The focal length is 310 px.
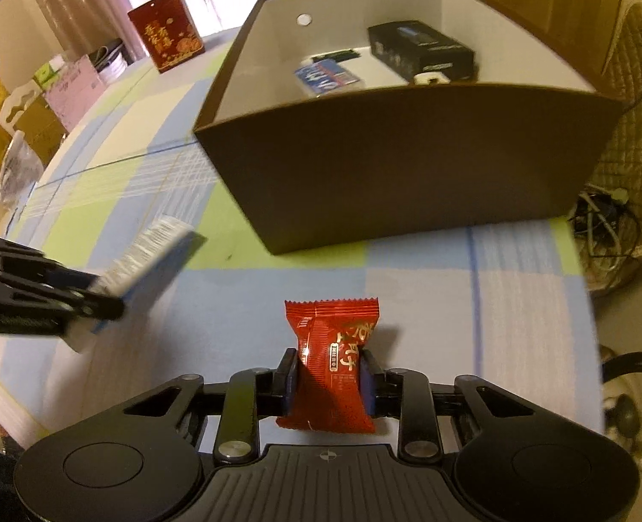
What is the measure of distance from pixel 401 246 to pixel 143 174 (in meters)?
0.311

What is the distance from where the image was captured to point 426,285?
20.0 cm

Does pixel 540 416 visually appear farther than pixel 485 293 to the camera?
No

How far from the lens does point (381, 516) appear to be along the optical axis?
0.124ft

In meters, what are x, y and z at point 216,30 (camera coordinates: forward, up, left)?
(1.173, 1.112, 0.499)

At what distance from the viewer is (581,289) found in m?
0.172

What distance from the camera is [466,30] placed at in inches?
11.09

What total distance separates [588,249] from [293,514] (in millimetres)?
713

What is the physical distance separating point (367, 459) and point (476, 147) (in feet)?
0.512

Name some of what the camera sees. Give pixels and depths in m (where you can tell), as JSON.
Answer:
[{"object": "brown open box", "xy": [413, 165], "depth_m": 0.161}, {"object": "black carton", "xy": [421, 50], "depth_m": 0.280}, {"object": "wicker chair", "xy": [635, 113]}, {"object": "blue packet", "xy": [326, 75], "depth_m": 0.299}, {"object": "red snack packet", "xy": [332, 361], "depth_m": 0.132}, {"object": "red gift bag", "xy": [166, 30], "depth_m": 0.435}]

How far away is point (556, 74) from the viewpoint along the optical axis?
161 mm

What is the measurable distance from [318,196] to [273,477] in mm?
153

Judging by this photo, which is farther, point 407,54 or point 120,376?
point 407,54

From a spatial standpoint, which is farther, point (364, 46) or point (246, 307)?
point (364, 46)

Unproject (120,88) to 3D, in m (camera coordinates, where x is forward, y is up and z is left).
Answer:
(0.544, 0.401, 0.456)

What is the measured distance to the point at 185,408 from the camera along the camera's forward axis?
6.9 cm

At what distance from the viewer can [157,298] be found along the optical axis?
23.6 cm

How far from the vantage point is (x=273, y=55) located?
1.074ft
